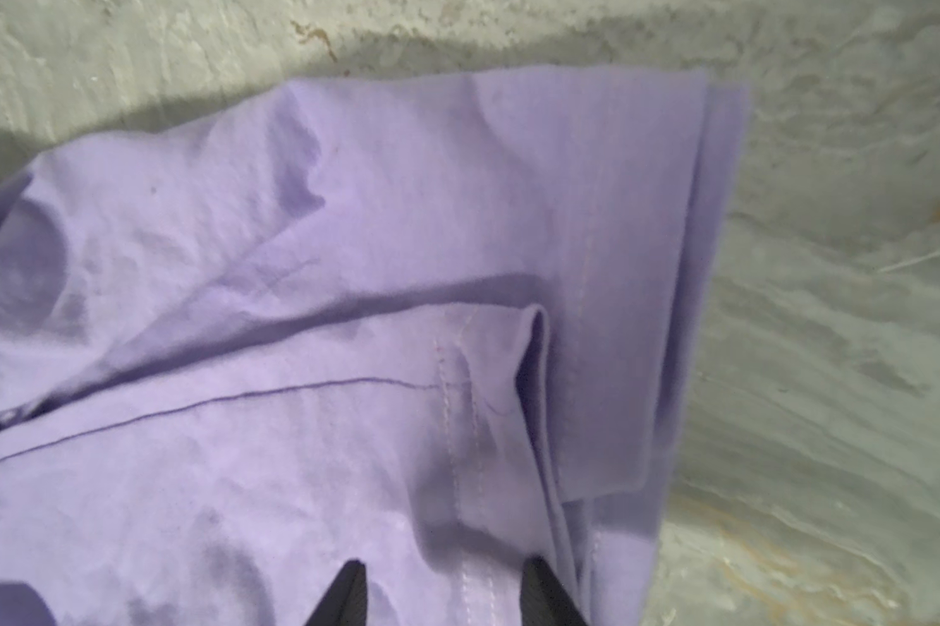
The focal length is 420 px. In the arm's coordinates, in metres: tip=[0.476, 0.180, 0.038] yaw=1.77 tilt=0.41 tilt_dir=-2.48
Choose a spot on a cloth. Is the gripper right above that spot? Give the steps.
Cloth: at (305, 331)
Spot straight below the gripper: (460, 552)
Gap right in the picture ≈ -0.043 m
Gap up in the picture ≈ 0.051 m
Picture right, in the arm's axes = (cos(yaw), sin(yaw)) = (cos(1.77), sin(1.77)) = (-0.198, 0.980)
Picture up, in the arm's axes = (-sin(yaw), cos(yaw)) = (-0.980, -0.198)
Move = gap right × picture right + gap up × picture up = -0.043 × (-0.198, 0.980) + 0.051 × (-0.980, -0.198) = (-0.041, -0.052) m
New position = tip + move = (0.476, 0.180) + (-0.041, -0.052) = (0.435, 0.128) m
Length of the move = √((-0.041)² + (-0.052)²) = 0.066 m
Lined up (within 0.02 m)? 0.066 ≥ 0.02, so no
